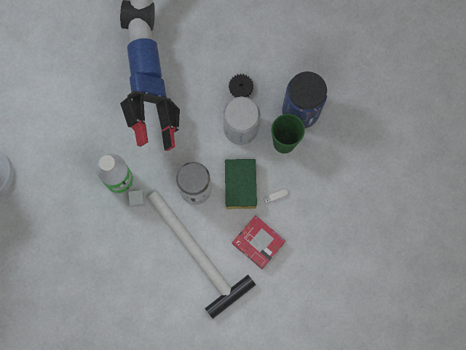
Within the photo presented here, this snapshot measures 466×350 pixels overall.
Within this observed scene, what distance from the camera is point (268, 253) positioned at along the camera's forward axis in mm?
1502

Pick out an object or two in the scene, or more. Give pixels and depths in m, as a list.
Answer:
- bottle [114, 173]: 1.422 m
- can [194, 183]: 1.434 m

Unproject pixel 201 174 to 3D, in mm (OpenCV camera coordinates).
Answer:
(-61, -1, 1438)

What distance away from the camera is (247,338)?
1.495 meters

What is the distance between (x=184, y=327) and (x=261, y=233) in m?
0.244

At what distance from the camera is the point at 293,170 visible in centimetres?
156.5

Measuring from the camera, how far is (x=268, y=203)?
61.05 inches

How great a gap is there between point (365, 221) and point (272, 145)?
250mm

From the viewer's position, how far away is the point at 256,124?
1475 mm

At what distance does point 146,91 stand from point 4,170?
13.34 inches

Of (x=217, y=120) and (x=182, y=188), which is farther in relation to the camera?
(x=217, y=120)

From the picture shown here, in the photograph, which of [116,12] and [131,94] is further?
[116,12]

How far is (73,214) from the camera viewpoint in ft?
5.068

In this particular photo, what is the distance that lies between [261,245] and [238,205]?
93mm

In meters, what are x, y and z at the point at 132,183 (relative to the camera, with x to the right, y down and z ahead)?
(-0.209, 0.017, 1.544)

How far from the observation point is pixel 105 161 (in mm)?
1398

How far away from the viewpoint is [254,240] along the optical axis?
4.944ft

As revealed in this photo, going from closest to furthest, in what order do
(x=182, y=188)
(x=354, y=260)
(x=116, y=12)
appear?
1. (x=182, y=188)
2. (x=354, y=260)
3. (x=116, y=12)
